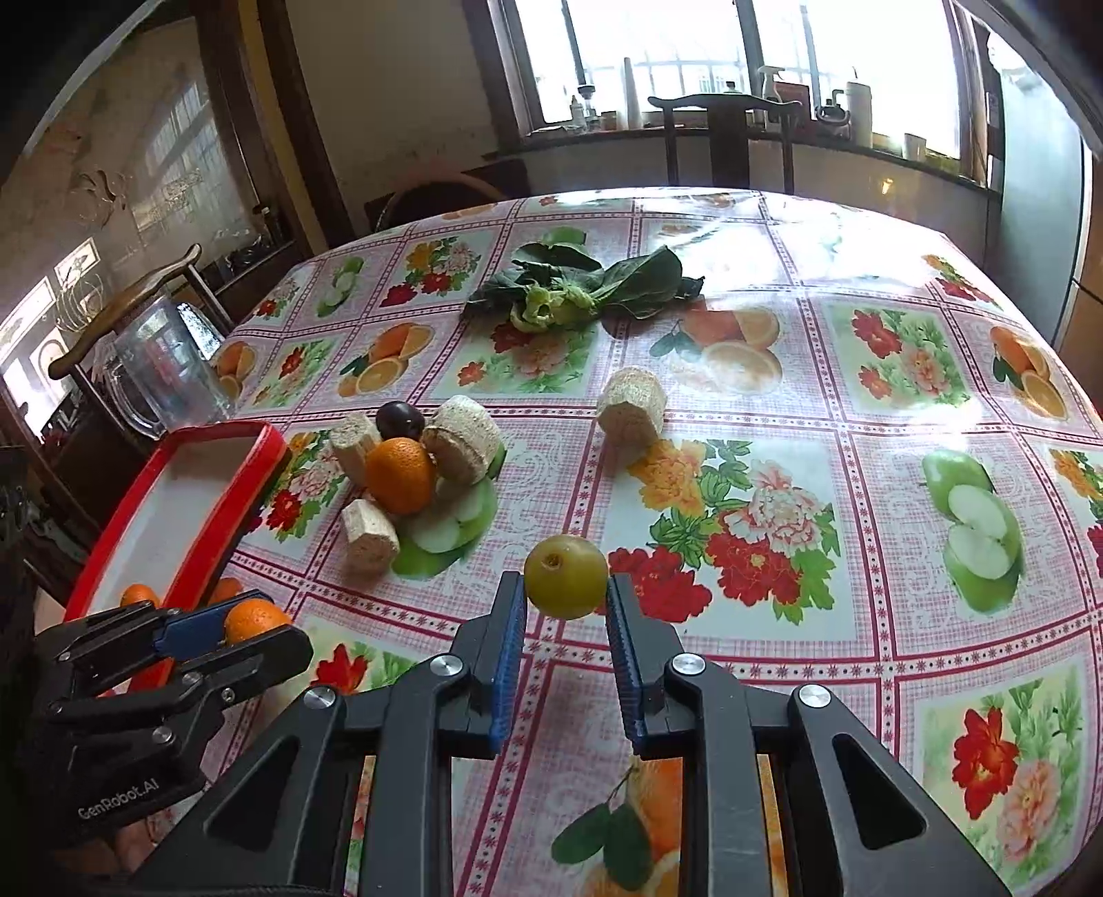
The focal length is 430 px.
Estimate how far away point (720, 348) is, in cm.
22.8
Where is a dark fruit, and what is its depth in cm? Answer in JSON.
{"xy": [396, 419], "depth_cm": 20.8}
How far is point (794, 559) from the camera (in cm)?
14.1
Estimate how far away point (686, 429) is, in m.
0.20
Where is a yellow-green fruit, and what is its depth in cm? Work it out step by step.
Location: (564, 568)
Endpoints: (524, 570), (606, 583)
Apparent size = √((606 − 524)² + (583 − 570)²) = 83 px
Actual size ≈ 2.3 cm
Distance = focal length × actual size / apparent size = 430 × 2.3 / 83 = 11.9 cm
